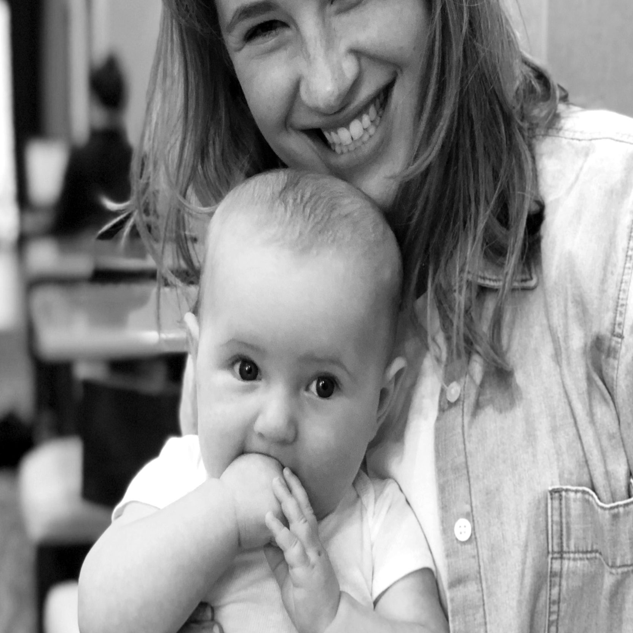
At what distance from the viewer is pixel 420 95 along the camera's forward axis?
45.8 inches

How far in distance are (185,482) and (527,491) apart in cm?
36

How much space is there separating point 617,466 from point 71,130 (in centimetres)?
1000

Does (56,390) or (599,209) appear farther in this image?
(56,390)

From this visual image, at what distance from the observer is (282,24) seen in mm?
1177

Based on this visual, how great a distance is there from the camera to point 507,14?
1241 mm

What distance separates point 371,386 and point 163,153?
18.4 inches

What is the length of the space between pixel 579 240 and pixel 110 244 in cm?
309

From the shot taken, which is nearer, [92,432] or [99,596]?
[99,596]

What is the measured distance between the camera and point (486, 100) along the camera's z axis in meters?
1.19

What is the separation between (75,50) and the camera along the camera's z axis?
9.97 metres

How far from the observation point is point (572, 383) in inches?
43.7

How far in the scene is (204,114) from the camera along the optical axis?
1370mm

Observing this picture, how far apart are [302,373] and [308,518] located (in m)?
0.13

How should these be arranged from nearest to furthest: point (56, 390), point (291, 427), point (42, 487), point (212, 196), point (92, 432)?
point (291, 427) → point (212, 196) → point (92, 432) → point (42, 487) → point (56, 390)

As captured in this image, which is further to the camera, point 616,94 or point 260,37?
point 616,94

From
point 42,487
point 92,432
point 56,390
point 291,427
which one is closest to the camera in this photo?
point 291,427

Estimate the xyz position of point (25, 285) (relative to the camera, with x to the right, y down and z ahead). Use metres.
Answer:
(-1.34, -0.15, 5.34)

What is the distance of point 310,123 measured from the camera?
46.6 inches

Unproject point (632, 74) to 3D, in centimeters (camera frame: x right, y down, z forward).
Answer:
(44, -34, 158)

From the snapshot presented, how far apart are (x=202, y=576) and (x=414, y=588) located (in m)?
0.21

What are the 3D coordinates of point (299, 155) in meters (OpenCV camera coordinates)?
(-0.02, -0.17, 1.24)

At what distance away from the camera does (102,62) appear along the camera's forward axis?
6.42 metres
